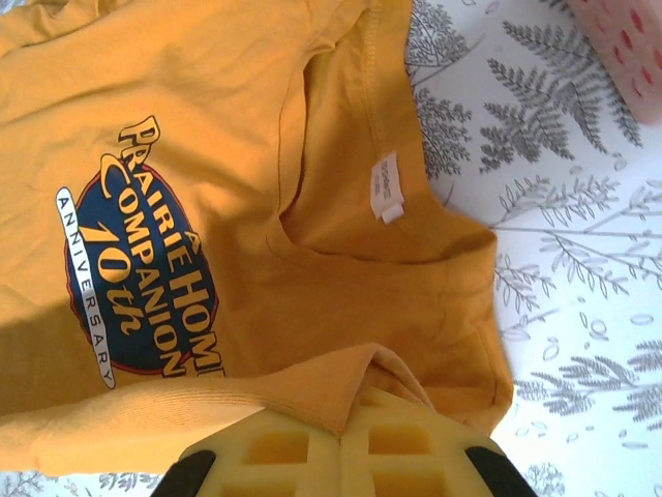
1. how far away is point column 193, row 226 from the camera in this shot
It's roughly 259 mm from the lens.
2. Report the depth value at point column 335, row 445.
It's 65 mm away.
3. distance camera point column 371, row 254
The depth is 213 mm.
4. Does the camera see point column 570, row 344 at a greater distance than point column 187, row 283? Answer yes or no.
No
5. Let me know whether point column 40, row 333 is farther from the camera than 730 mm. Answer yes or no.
No
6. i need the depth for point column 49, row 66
Approximately 329 mm.
